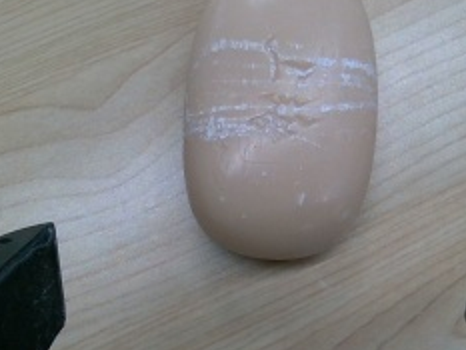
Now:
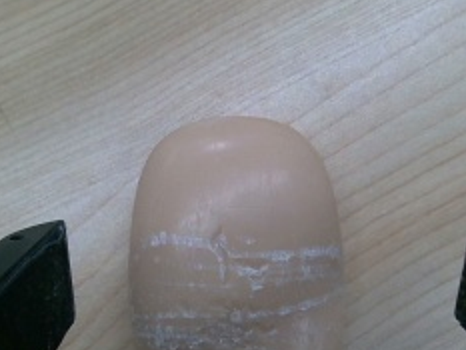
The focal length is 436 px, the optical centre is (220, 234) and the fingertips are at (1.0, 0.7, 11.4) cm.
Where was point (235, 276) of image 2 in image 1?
[283, 74]
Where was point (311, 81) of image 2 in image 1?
out of view
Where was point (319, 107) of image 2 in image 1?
out of view
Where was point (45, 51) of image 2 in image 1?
out of view
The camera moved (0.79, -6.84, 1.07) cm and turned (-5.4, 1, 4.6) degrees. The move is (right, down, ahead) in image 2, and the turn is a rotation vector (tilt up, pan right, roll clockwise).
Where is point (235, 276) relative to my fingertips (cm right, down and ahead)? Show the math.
Match in image 1: (283, 74)
Lens distortion: small
Corrected for the turn = (283, 74) rotated by (5.4, -1, -4.6) degrees = (262, 22)
Disparity in y = 22 - 276 = -254 px
Pixels from centre = 22 - 234 = -212 px
Depth = (focal length * move down - pixels from centre * move ahead) / disparity = (436 * (-6.84) - (-212) * 1.07) / (-254) = (-2982.24 - (-226.84)) / (-254) = -2755.4 / (-254) = 10.8 cm
Right of the camera = (x - centre x) * depth / focal length = (235 - 220) * 10.8 / 436 = 0.4 cm
Down from the camera = (y - centre y) * depth / focal length = (276 - 234) * 10.8 / 436 = 1.0 cm
From the fingertips = (right, down, depth) - fingertips = (0.4, 1.0, 10.8) - (1.0, 0.7, 11.4) = (-0.6, 0.3, -0.6) cm
Between the fingers? yes
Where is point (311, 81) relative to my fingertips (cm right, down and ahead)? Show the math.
Match in image 1: out of view, so can't triangulate
Depth by eye: about 13.4 cm
Right of the camera = (x - centre x) * depth / focal length = (311 - 220) * 13.4 / 436 = 2.8 cm
Down from the camera = (y - centre y) * depth / focal length = (81 - 234) * 13.4 / 436 = -4.7 cm
From the fingertips = (right, down, depth) - fingertips = (2.8, -4.7, 13.4) - (1.0, 0.7, 11.4) = (1.8, -5.4, 2.0) cm
Between the fingers? no
